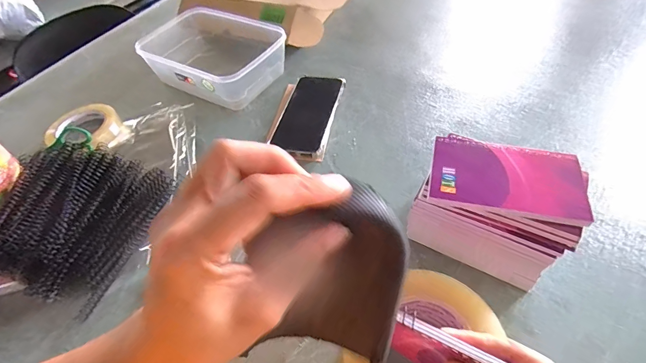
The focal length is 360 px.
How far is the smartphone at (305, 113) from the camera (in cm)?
53.6
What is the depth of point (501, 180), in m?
0.326
